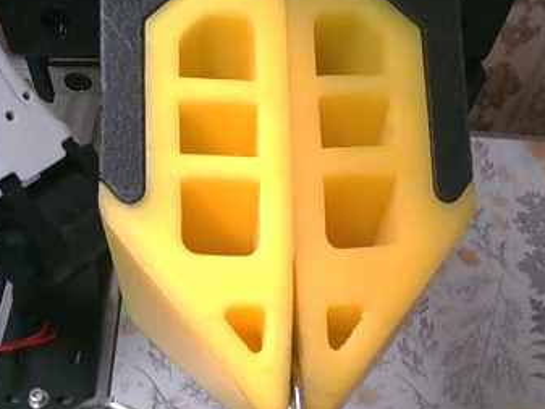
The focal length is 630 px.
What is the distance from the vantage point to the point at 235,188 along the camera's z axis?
0.085 m

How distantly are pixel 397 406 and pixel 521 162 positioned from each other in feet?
1.158

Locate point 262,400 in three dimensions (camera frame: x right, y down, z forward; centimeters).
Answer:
(-0.1, 2.4, 7.8)

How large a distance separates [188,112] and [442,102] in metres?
0.036

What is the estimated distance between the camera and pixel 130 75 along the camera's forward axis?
0.086m

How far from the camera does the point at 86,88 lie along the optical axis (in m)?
0.149

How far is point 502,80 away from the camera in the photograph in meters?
0.761

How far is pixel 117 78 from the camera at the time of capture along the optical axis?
3.38 inches

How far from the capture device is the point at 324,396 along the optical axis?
0.258 ft

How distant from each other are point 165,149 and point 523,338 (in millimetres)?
524

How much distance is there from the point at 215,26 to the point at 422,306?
491mm

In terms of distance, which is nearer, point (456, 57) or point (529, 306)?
point (456, 57)

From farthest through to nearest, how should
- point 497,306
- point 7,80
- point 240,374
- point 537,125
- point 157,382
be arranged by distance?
point 537,125, point 497,306, point 157,382, point 7,80, point 240,374

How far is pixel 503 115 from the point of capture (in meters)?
0.801

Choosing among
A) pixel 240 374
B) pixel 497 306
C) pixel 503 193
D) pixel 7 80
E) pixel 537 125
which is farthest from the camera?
pixel 537 125

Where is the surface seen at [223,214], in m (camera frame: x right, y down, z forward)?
(-0.007, 0.001, 0.089)

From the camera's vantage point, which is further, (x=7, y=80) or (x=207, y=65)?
(x=7, y=80)

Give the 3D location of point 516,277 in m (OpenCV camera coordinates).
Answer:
(0.228, 0.068, 0.584)

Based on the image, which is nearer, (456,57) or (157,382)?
(456,57)

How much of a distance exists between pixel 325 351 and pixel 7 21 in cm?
9.0

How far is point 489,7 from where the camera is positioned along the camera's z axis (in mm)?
131

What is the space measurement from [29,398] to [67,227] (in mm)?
135

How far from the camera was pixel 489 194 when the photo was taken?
2.159 ft
